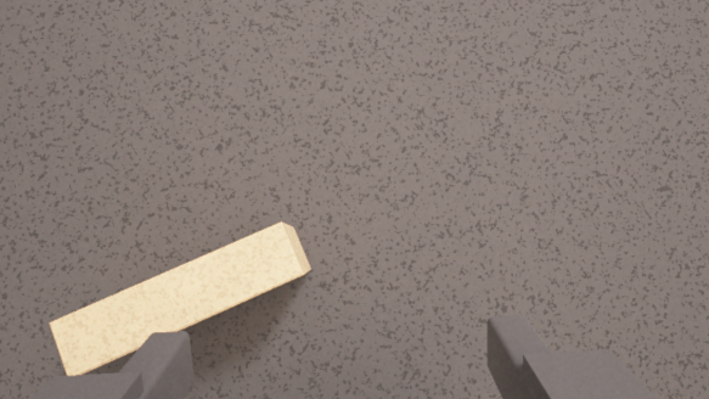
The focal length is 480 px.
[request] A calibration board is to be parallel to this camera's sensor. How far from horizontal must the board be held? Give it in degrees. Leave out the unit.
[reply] 6
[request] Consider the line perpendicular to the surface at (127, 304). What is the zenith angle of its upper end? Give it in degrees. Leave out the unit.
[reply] 0
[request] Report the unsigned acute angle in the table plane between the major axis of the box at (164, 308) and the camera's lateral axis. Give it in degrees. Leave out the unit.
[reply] 24
